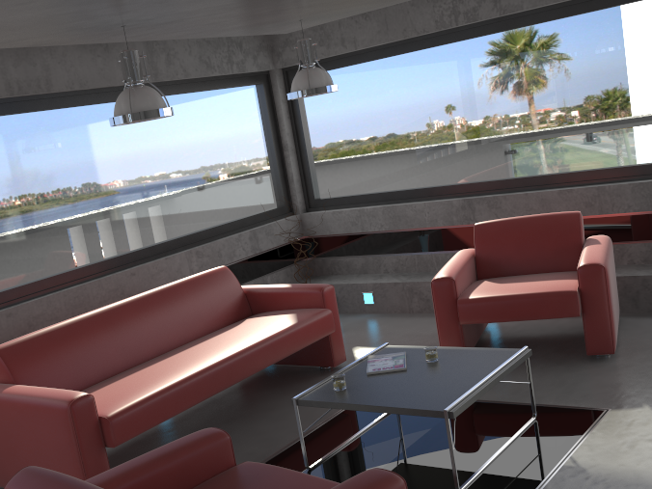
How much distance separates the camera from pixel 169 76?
7.50m

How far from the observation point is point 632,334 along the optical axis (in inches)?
249

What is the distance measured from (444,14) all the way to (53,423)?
4919 mm

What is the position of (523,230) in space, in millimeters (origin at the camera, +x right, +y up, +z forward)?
(1498, 107, 6665)

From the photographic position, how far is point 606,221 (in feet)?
23.6

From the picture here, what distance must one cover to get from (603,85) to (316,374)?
3302 mm

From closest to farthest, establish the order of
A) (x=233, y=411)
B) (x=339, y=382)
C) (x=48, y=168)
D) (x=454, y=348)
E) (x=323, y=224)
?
(x=339, y=382) → (x=454, y=348) → (x=233, y=411) → (x=48, y=168) → (x=323, y=224)

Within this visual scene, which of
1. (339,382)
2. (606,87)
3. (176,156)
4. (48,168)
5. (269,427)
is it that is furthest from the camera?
(176,156)

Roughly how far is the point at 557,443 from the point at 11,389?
123 inches

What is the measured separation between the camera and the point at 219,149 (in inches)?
323

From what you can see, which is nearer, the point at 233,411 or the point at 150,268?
the point at 233,411

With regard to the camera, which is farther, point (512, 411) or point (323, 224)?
point (323, 224)

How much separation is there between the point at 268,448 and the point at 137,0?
2.70 m

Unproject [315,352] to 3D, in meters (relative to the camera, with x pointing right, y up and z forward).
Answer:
(-0.08, -0.83, 6.59)

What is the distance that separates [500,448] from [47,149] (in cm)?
409

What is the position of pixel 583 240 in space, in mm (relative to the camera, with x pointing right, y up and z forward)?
(1903, 25, 6525)

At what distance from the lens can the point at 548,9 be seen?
721 cm

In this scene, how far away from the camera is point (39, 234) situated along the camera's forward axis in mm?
6464

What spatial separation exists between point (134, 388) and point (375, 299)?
351 cm

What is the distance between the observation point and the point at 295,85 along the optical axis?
254 inches

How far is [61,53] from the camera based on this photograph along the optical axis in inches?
258

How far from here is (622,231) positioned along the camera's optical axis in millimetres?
7136

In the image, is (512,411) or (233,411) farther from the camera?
(233,411)
